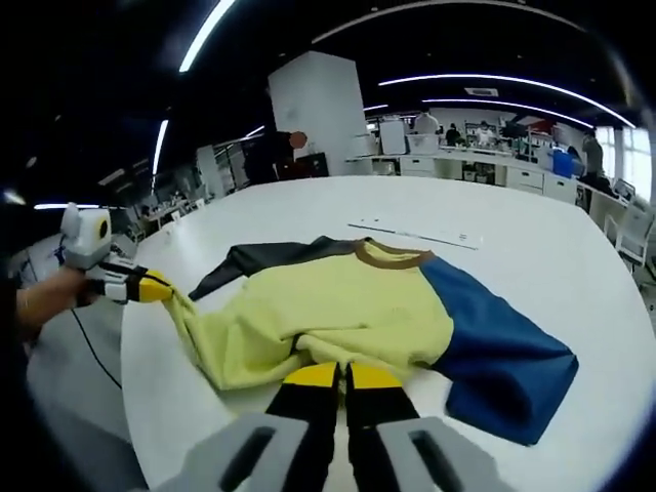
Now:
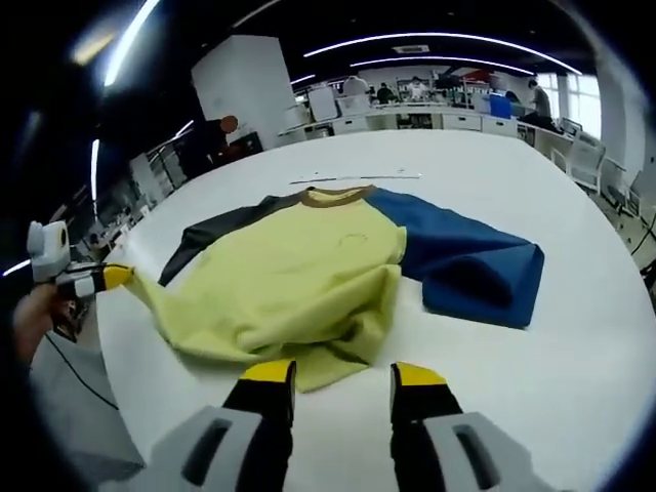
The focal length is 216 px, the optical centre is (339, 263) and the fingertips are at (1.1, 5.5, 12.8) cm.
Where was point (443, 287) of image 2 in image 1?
[471, 394]
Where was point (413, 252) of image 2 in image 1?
[455, 347]
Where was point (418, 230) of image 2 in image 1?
[467, 322]
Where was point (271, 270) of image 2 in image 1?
[309, 325]
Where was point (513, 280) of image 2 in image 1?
[537, 401]
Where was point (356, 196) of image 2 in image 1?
[412, 262]
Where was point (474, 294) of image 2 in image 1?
[497, 406]
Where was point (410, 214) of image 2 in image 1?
[462, 299]
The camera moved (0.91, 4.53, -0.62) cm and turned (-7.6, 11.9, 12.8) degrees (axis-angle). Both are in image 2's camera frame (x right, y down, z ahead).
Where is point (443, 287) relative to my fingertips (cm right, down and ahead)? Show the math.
Match in image 1: (471, 394)
Lens distortion: too large to triangulate
Depth by eye ≈ 17.3 cm
Right of the camera ≈ 9.1 cm
Down from the camera ≈ 2.1 cm
Offset = (right, down, depth) − fingertips = (9.1, 2.1, 17.3) − (1.1, 5.5, 12.8) = (8.0, -3.4, 4.5) cm
Between the fingers? no
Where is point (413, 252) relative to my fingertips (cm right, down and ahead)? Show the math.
Match in image 1: (455, 347)
Lens distortion: too large to triangulate
Depth by eye ≈ 20.3 cm
Right of the camera ≈ 7.3 cm
Down from the camera ≈ -1.1 cm
Offset = (right, down, depth) − fingertips = (7.3, -1.1, 20.3) − (1.1, 5.5, 12.8) = (6.2, -6.6, 7.5) cm
Between the fingers? no
